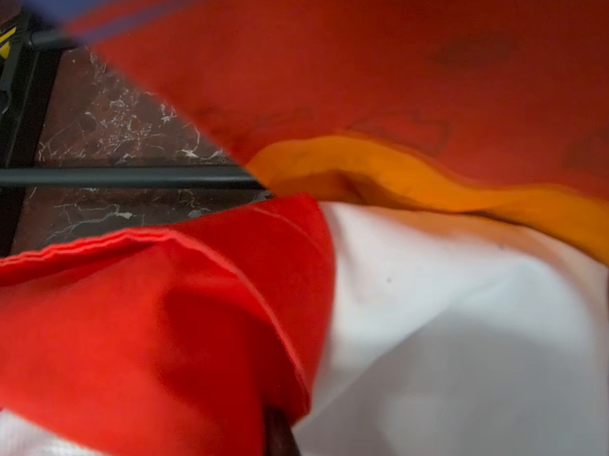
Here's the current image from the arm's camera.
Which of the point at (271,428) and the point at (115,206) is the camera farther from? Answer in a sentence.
Seen from the camera, of the point at (271,428) and the point at (115,206) the further one is the point at (115,206).

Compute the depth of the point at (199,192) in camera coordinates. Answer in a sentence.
In this image, the depth of the point at (199,192) is roughly 11 inches.

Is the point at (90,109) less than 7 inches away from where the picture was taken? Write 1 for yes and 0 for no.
0

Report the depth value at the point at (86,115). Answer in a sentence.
The z-distance from the camera to the point at (86,115) is 13 inches.

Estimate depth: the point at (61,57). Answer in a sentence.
The depth at the point at (61,57) is 14 inches.

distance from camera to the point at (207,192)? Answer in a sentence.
The point at (207,192) sits 11 inches from the camera.

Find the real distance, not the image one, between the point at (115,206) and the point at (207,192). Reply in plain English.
Straight-line distance, the point at (115,206) to the point at (207,192): 4 inches.

